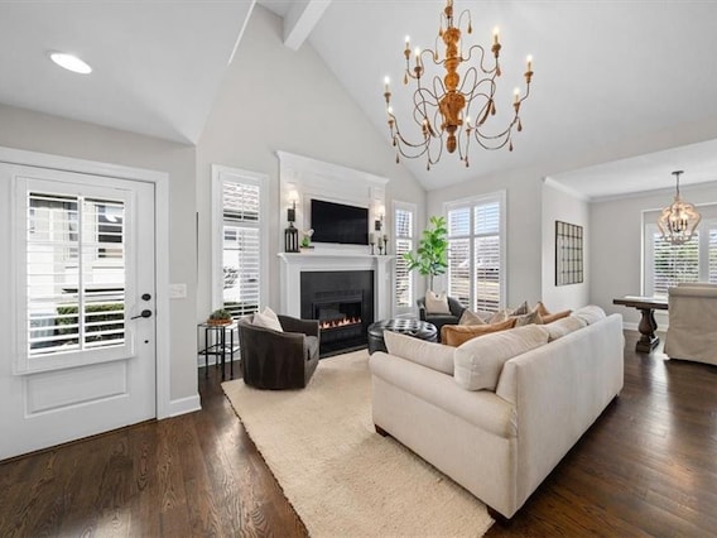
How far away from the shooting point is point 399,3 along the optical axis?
13.3 feet

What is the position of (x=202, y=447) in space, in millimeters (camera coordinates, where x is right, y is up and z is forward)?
(-1151, -1331, 2396)

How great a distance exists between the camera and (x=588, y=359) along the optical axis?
2222 millimetres

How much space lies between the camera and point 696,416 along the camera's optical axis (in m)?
2.57

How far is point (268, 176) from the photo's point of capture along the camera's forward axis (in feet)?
15.8

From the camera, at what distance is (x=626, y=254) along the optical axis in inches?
244

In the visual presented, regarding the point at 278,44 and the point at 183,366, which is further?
the point at 278,44

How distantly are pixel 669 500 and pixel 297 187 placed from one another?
5077 mm

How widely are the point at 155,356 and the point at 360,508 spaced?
84.8 inches

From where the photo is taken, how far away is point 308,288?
16.8ft

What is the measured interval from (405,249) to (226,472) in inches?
203

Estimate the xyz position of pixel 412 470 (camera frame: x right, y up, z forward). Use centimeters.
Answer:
(35, -130, 200)

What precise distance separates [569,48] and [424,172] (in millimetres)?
3201

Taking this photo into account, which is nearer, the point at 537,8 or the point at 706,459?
the point at 706,459

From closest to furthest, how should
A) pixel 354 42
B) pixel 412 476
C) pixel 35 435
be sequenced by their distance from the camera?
1. pixel 412 476
2. pixel 35 435
3. pixel 354 42

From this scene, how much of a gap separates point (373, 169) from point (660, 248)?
5.94 m

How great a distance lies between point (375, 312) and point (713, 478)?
454cm

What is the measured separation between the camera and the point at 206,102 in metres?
2.26

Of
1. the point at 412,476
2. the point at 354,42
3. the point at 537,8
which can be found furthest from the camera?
the point at 354,42

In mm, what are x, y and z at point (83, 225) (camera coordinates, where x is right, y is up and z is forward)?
(-2075, 331, 2495)

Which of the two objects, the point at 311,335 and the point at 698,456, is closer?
the point at 698,456

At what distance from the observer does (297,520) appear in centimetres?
167

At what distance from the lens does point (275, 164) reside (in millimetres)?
4898
